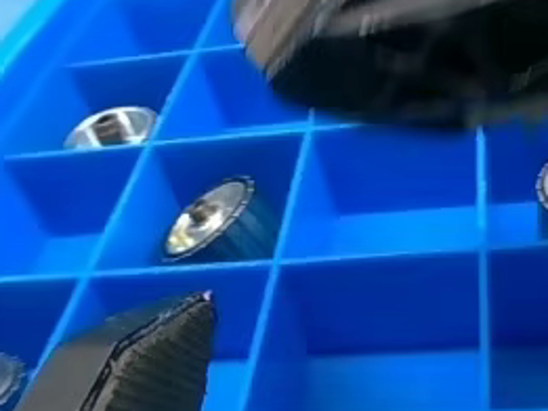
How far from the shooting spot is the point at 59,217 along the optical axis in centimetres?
27.7

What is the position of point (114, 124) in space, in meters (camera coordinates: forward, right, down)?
(0.286, -0.052, -0.027)

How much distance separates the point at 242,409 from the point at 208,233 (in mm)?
68

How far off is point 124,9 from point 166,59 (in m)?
0.06

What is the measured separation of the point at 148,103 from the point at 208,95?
0.077 ft

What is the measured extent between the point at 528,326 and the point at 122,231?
0.361 feet

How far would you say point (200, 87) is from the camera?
292 mm

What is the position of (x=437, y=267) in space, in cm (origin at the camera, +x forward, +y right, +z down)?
(19.0, 3.8, 1.4)

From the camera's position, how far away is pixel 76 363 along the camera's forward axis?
0.08 m

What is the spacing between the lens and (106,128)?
0.28 m

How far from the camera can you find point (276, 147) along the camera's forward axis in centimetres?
24.4

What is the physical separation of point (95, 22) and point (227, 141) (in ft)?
0.35

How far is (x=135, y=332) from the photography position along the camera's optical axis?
0.09 meters

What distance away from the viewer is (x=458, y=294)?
19.4cm

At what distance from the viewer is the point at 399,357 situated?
8.22 inches

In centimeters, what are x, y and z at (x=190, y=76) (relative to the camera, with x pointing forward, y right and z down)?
(28.3, -2.7, -4.3)

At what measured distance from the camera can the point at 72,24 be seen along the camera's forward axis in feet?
1.03
